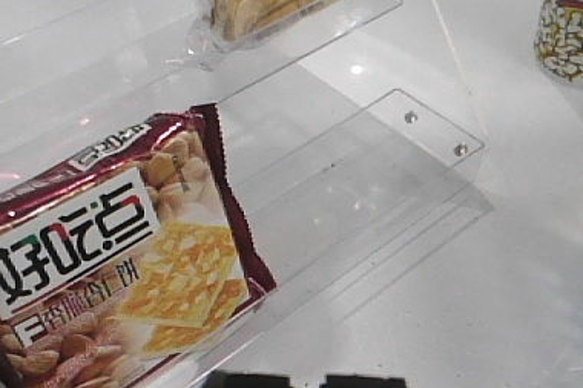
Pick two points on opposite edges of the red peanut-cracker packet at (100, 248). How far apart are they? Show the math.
Real size ≈ 11.2 cm
Edges: (51, 168), (169, 360)
Apparent size = √((169 − 51)² + (360 − 168)²) = 225 px
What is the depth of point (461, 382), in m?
0.402
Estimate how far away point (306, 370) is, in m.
0.406
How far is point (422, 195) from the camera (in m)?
0.492
